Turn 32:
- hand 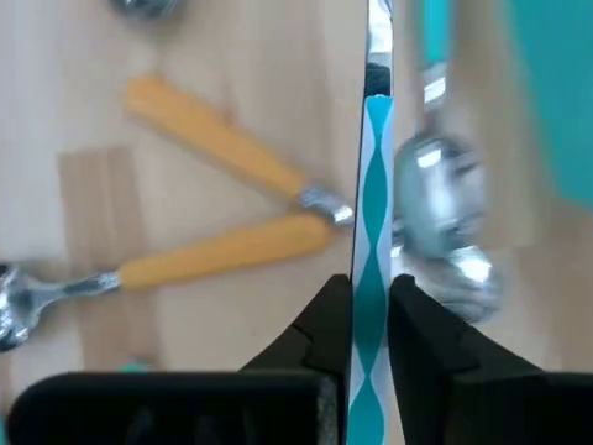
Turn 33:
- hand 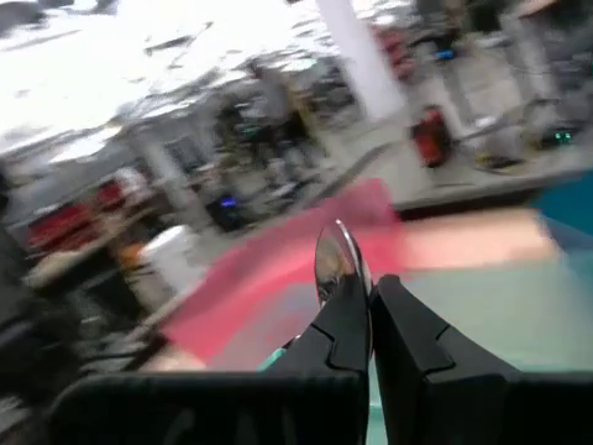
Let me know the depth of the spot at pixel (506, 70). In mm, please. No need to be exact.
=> approximately 3247 mm
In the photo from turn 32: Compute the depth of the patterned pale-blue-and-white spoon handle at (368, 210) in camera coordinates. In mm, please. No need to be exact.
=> approximately 92 mm
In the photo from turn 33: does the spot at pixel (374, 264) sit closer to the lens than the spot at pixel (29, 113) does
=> yes
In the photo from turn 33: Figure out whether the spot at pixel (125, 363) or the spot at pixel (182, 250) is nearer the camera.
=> the spot at pixel (125, 363)
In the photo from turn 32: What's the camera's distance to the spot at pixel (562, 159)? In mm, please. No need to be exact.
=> approximately 176 mm
